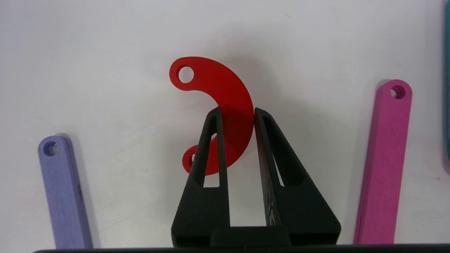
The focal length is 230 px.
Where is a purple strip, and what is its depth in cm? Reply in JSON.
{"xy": [63, 196], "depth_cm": 14.4}
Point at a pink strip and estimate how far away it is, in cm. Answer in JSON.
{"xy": [385, 164], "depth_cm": 13.6}
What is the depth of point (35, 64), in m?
0.169
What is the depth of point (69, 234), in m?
0.140
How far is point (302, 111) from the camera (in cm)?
15.1
